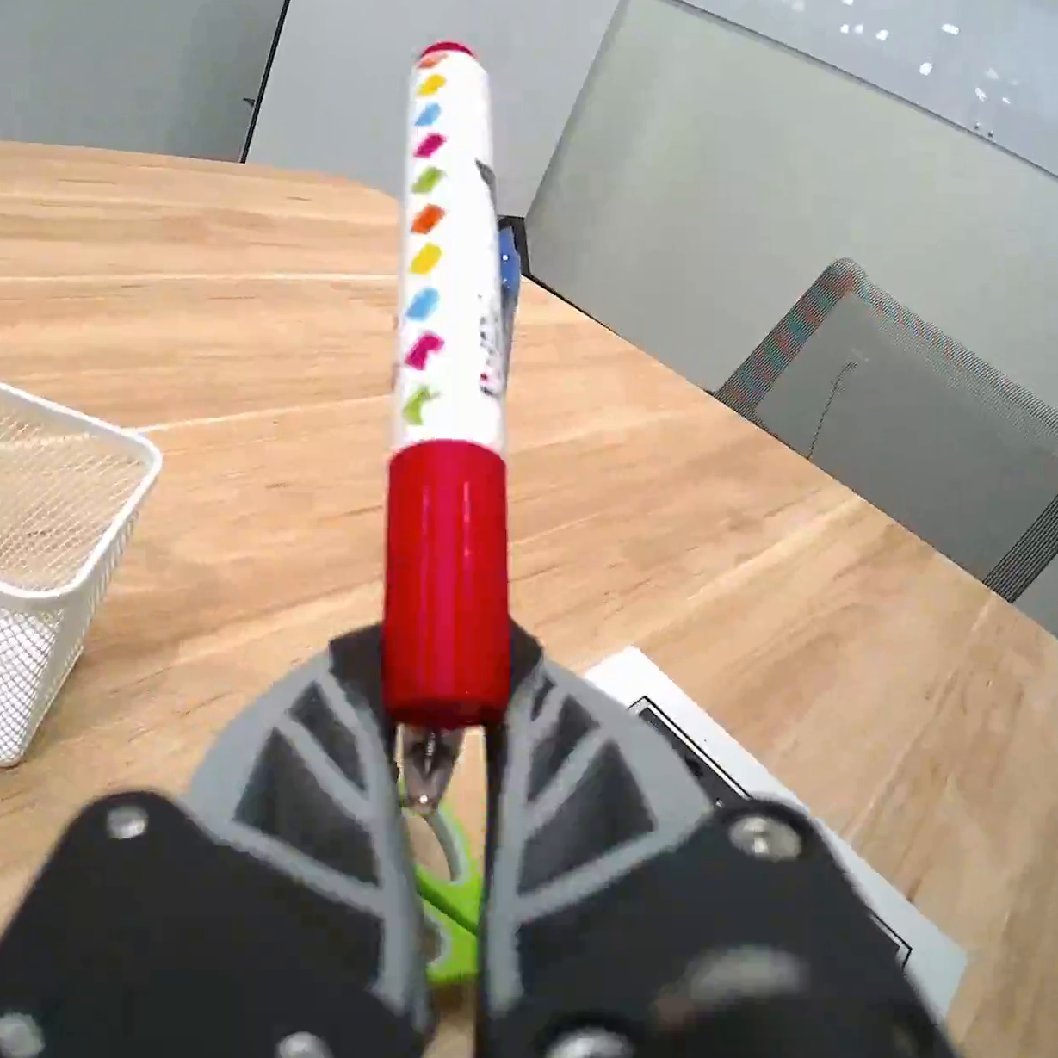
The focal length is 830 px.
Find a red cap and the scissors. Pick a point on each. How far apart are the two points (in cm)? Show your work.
Red cap: at (448, 638), depth ≈ 9.9 cm
Scissors: at (448, 900), depth ≈ 29.5 cm
Gap across the image ≈ 14.9 cm
Depth gap = 29.5 − 9.9 = 19.6 cm
Straight-line distance = √(gap across the image² + depth gap²) = √(14.9² + 19.6²) = 24.6 cm
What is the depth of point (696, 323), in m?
2.734
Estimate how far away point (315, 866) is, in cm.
7.3
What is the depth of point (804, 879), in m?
0.069
